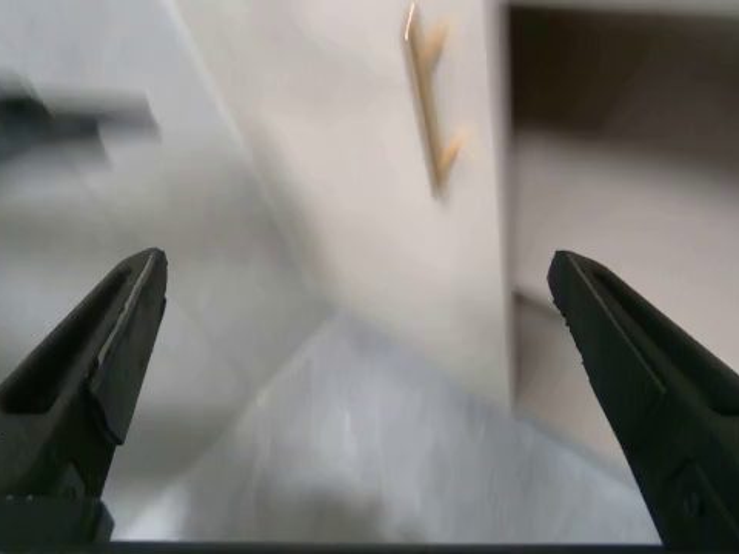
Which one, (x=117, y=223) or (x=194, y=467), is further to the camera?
(x=194, y=467)

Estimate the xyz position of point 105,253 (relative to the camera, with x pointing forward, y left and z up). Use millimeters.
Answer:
(674, 369, 33)

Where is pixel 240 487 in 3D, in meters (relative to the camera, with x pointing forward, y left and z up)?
(0.917, 0.239, -0.390)

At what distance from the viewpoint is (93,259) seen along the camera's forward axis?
666 millimetres

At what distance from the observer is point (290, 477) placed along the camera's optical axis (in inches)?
35.21

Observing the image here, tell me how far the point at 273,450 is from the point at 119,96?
65.9cm

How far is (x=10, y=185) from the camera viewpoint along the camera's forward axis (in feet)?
1.838

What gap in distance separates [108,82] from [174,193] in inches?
6.80

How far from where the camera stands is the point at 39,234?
1.989 feet

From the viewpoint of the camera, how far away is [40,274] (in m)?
0.627

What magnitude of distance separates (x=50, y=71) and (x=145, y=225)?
0.753ft

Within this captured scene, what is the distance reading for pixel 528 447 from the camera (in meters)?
0.804

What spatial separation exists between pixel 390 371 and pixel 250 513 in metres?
0.358

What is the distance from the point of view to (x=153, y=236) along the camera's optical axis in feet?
2.338

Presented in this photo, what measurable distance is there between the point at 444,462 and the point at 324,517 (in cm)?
22.1

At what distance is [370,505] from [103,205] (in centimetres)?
61.7

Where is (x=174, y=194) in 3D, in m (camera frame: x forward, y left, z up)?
(0.714, 0.284, 0.120)

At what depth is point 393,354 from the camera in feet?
3.192

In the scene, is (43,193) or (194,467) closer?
(43,193)

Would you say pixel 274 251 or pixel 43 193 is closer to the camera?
pixel 43 193

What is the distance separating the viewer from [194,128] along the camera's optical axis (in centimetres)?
69.3
